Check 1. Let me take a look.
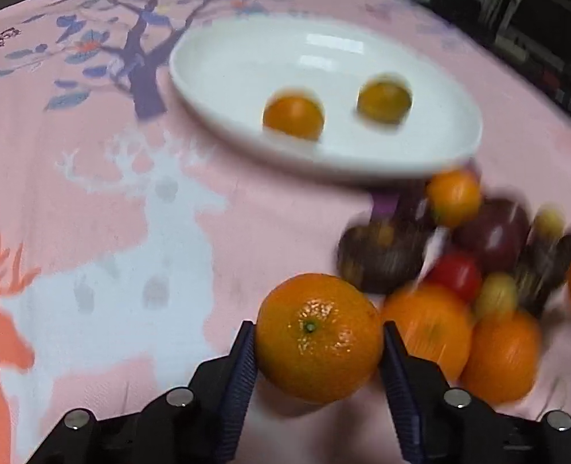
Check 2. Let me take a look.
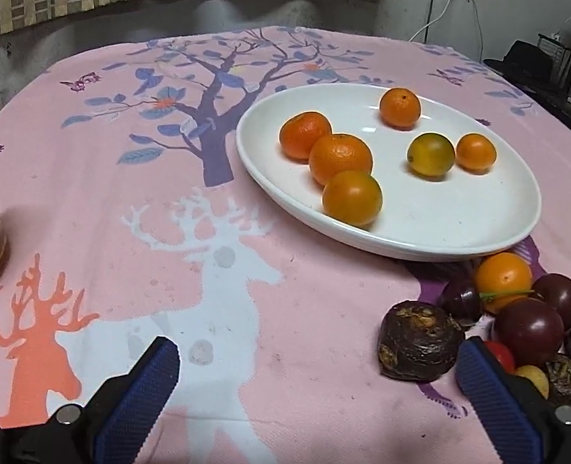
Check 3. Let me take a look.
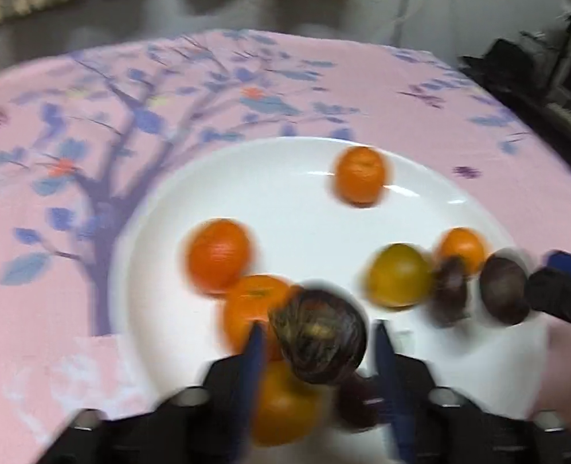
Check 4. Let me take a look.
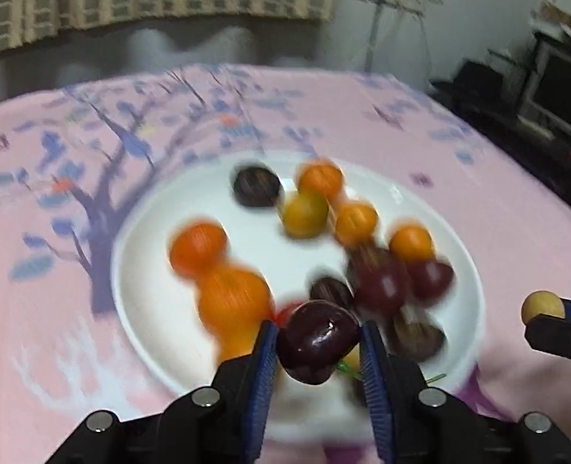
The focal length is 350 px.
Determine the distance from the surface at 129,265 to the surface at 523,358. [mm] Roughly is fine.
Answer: Approx. 291 millimetres.
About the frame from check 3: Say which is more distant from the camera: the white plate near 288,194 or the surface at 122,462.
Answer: The white plate near 288,194.
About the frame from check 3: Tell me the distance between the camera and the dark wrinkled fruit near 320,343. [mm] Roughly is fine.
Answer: Approx. 104 millimetres.
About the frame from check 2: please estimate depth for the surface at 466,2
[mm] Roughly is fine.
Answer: Approx. 1017 millimetres.
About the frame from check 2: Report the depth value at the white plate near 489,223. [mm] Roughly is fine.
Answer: Approx. 239 millimetres.
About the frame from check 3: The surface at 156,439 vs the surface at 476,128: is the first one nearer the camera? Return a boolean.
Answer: True
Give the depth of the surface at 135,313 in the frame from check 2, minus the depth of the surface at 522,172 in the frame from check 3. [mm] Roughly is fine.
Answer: -172 millimetres.
